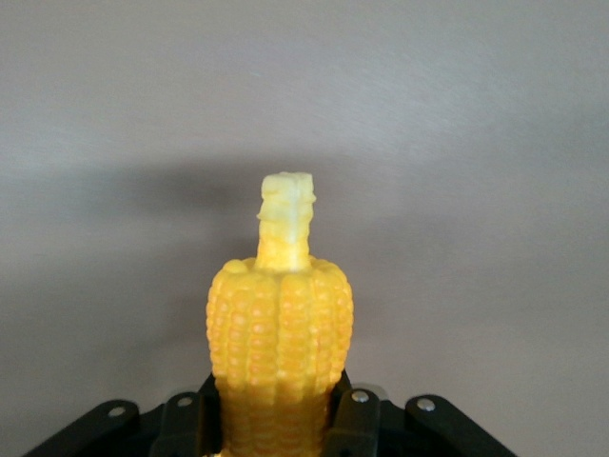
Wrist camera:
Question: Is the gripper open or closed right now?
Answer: Partly open, around the corn

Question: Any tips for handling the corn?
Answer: Hold it with light, even pressure so the kernels don't get crushed.

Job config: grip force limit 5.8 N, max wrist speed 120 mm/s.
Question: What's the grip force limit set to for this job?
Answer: 5.8 N

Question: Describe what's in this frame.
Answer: A yellow ear of corn with a narrow, pale cut end pointing up sits between two black gripper fingers in front of a plain grey surface.

Question: For the log: distance between the corn located at (280,334) and the point at (404,148) (mm)?
Answer: 133

Question: I want to know how far the corn located at (280,334) is from the camera. I need it in mm.
Answer: 110

Question: Depth of the point at (404,148) from the viewer (mm)?
Answer: 200

Question: What distance separates the point at (15,99) from the camera (mm)?
Answer: 195

